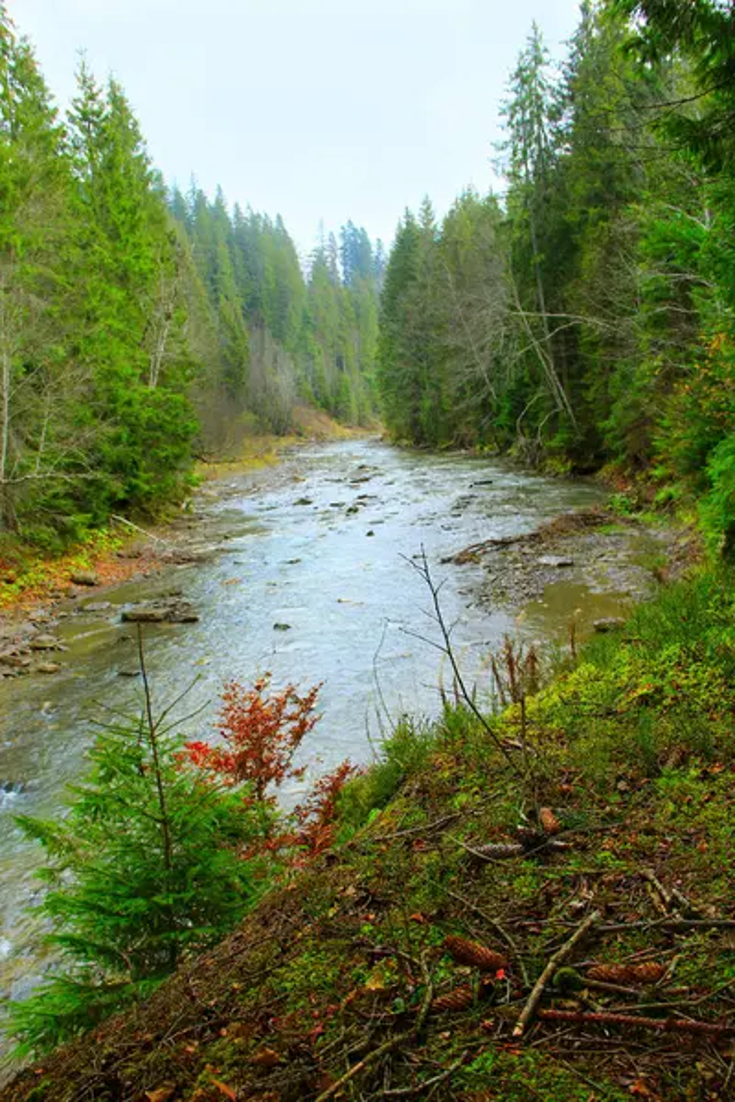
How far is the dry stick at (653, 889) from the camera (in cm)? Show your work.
Edge pixels: (641, 870), (668, 915)
Real span ≈ 17.4 cm
Span in pixels = √((668 - 641)² + (915 - 870)²) = 52 px
Focal length ≈ 630 px
Depth = focal length · real span / span in pixels = 630 · 17.4 / 52 = 210.8 cm
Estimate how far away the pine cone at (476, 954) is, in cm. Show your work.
Edge pixels: (444, 944), (508, 966)
Real span ≈ 21.0 cm
Span in pixels = √((508 - 444)² + (966 - 944)²) = 68 px
Depth = focal length · real span / span in pixels = 630 · 21.0 / 68 = 194.6 cm
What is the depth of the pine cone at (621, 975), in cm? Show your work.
Edge pixels: (585, 975), (666, 972)
Real span ≈ 22.8 cm
Span in pixels = √((666 - 585)² + (975 - 972)²) = 81 px
Depth = focal length · real span / span in pixels = 630 · 22.8 / 81 = 177.3 cm
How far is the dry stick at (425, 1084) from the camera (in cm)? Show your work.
Edge pixels: (380, 1101), (469, 1058)
Real span ≈ 23.9 cm
Span in pixels = √((469 - 380)² + (1101 - 1058)²) = 99 px
Depth = focal length · real span / span in pixels = 630 · 23.9 / 99 = 152.1 cm
